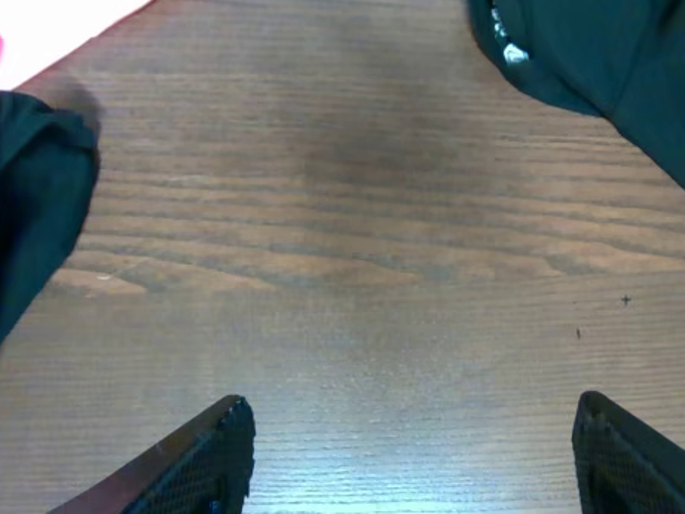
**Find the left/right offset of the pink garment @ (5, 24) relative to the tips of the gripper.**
245mm to the left

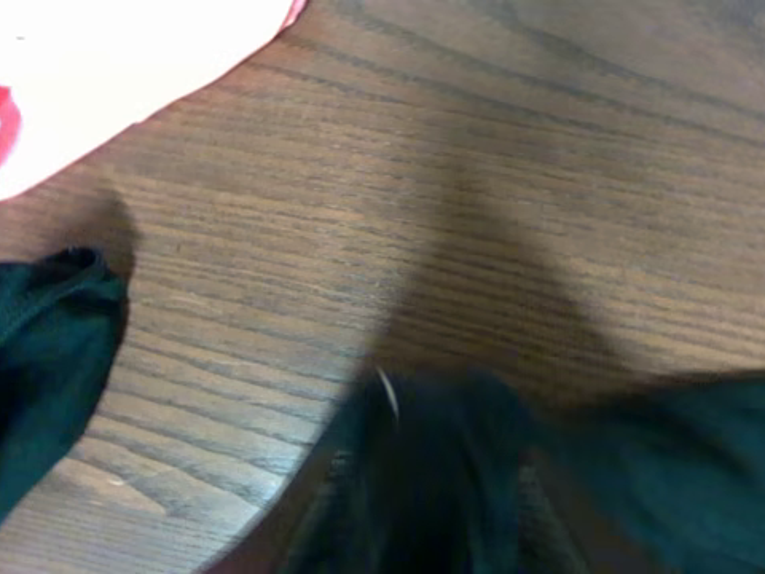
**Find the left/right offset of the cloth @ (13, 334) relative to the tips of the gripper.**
141mm to the left

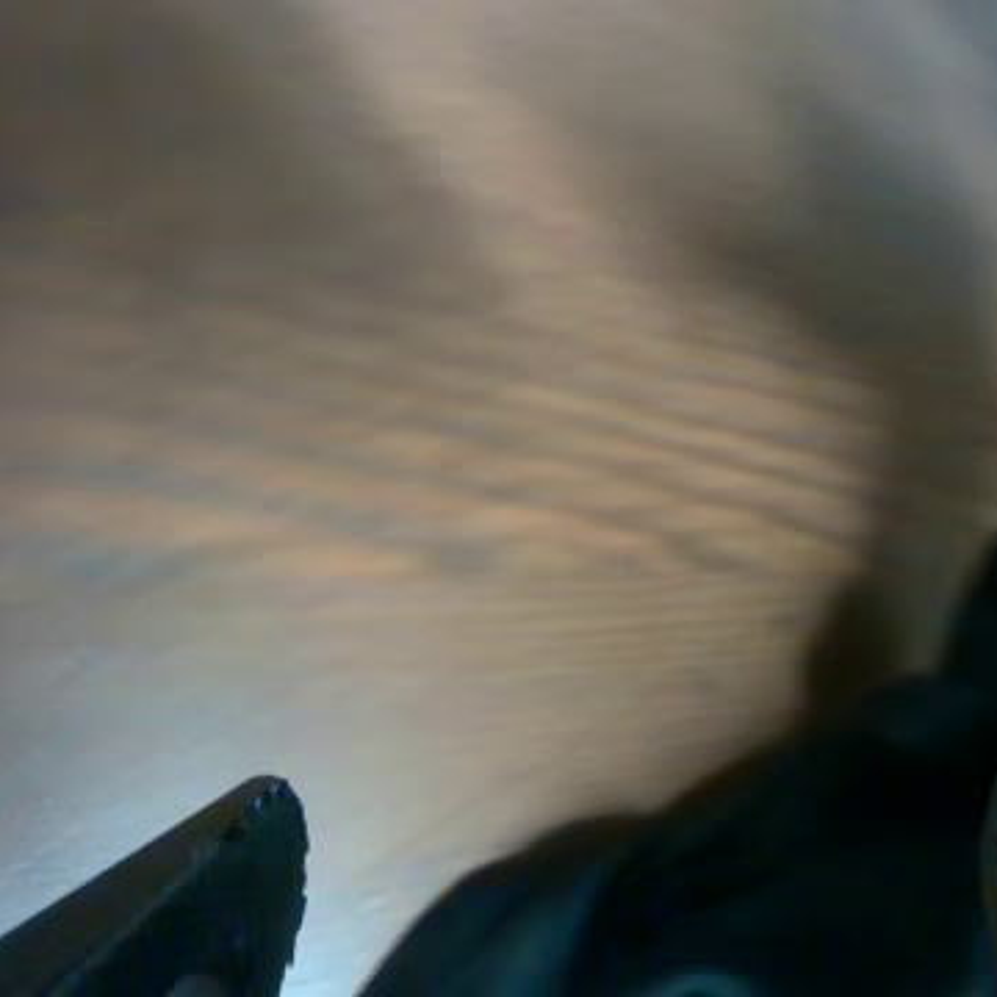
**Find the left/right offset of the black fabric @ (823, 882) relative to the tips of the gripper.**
57mm to the right

